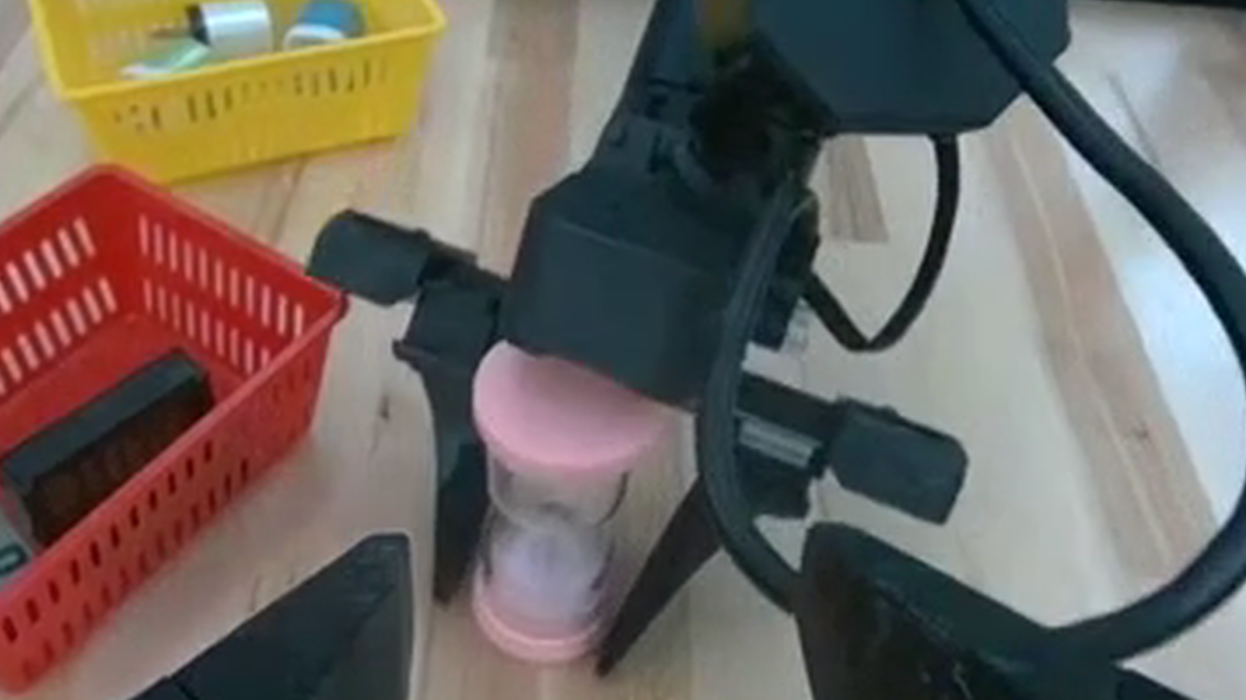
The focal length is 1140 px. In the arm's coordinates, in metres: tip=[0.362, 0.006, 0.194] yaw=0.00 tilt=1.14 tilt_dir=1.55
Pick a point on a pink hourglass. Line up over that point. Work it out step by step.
Pink hourglass: at (554, 488)
Spot straight below the gripper: below the image
Offset right in the image: about 0.003 m
Offset up in the image: about 0.115 m
Image right, in the arm's axes = (cos(yaw), sin(yaw)) = (cos(0.00), sin(0.00)) = (1.000, 0.000)
Image up, in the arm's axes = (-sin(yaw), cos(yaw)) = (0.000, 1.000)
Move = offset right * image right + offset up * image up = 0.003 * (1.000, 0.000) + 0.115 * (0.000, 1.000) = (0.003, 0.115) m
Goal = tip + move = (0.362, 0.006) + (0.003, 0.115) = (0.365, 0.121) m
Distance to move = sqrt(0.003^2 + 0.115^2) = 0.115 m
Lined up to begin with (within 0.02 m)? 0.115 >= 0.02, so no
